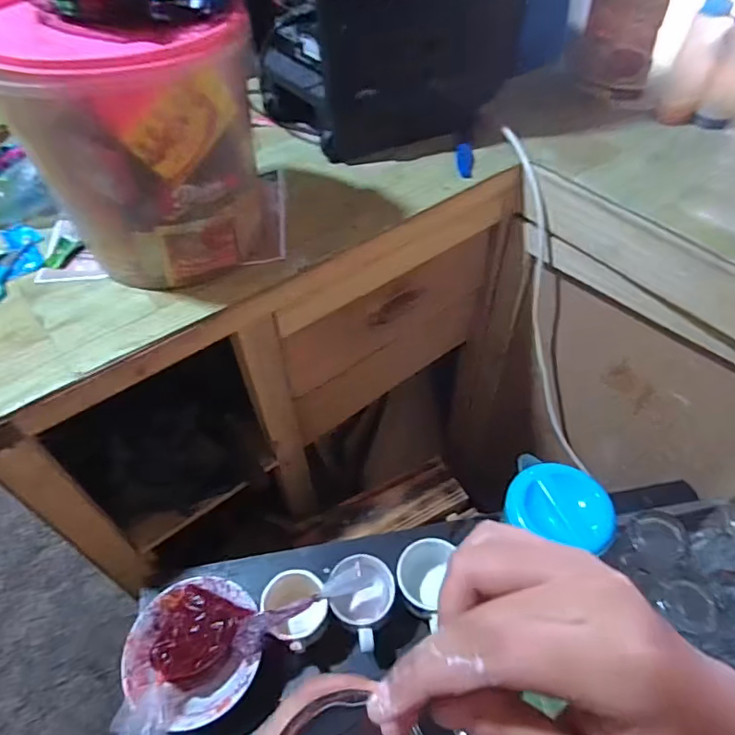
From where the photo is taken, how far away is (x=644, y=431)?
0.871 m

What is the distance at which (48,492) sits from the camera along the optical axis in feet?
1.872

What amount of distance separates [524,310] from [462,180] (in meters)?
0.298

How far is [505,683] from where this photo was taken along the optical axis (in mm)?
140

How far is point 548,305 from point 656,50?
1.356ft

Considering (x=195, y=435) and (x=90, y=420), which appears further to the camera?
(x=195, y=435)

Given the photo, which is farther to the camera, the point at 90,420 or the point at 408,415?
the point at 408,415

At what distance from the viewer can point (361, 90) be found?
0.713m

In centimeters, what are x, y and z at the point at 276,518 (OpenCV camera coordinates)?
(-17.2, 28.7, 96.8)

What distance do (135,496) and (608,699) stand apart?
0.723 m

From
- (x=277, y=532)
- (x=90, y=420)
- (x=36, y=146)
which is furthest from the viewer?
(x=277, y=532)

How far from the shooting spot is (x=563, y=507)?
0.526 metres

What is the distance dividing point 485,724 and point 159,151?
0.521 meters

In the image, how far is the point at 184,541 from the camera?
0.912 meters

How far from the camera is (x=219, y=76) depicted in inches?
19.70

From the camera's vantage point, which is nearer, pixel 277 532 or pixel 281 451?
pixel 281 451

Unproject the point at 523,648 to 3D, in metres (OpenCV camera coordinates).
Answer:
(0.045, 0.081, 0.144)

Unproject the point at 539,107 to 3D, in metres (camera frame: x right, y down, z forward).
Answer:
(0.319, -0.478, 0.982)

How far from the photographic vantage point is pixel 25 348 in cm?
56.1

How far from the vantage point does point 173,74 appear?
47.2 centimetres

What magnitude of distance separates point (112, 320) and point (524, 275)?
64.3 cm

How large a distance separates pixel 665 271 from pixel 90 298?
72.6cm

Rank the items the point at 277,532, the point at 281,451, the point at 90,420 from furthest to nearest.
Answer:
the point at 277,532 > the point at 281,451 > the point at 90,420
